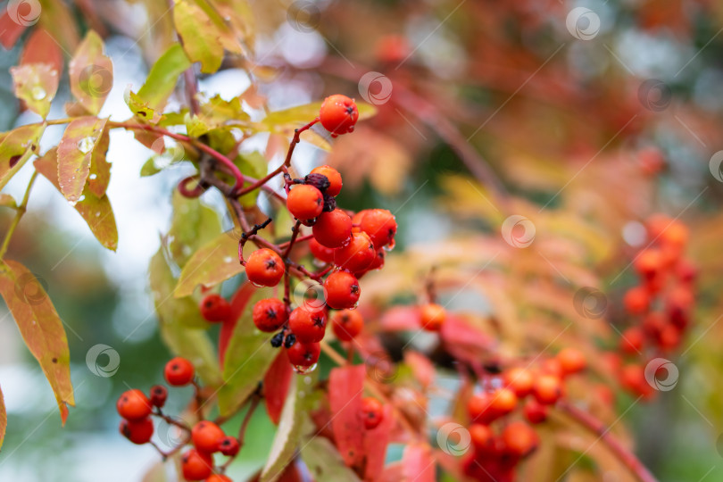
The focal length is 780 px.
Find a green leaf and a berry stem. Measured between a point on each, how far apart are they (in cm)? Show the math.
Green leaf: pixel (179, 323), depth ~ 18.9 cm
Berry stem: pixel (374, 392), depth ~ 19.4 cm
Difference across the image ~ 5.0 cm
Depth difference = 19.4 - 18.9 = 0.5 cm
Total distance = sqrt(difference across the image**2 + depth difference**2) = sqrt(5.0**2 + 0.5**2) = 5.0 cm
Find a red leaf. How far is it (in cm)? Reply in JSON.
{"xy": [347, 412], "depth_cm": 17.5}
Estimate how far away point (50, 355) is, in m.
0.156
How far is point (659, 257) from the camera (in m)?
0.289
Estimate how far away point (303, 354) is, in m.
0.165
